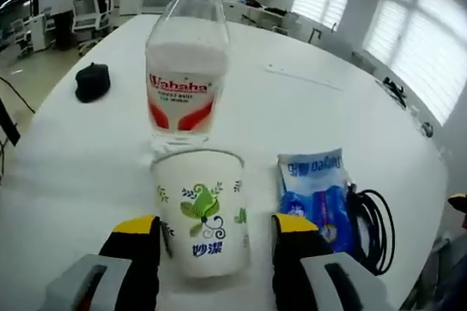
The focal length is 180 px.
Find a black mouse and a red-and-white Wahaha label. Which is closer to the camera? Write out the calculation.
Black mouse: at (92, 79), depth ≈ 21.8 cm
Red-and-white Wahaha label: at (181, 98), depth ≈ 10.9 cm
Depths: 10.9 < 21.8
Closer to the camera: red-and-white Wahaha label
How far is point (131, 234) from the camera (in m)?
0.080
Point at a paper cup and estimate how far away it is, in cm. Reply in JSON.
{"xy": [201, 198], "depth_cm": 9.7}
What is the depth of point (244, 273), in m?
0.121
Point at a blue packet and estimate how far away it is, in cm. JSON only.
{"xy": [313, 186], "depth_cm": 18.2}
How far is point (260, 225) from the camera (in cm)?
15.5
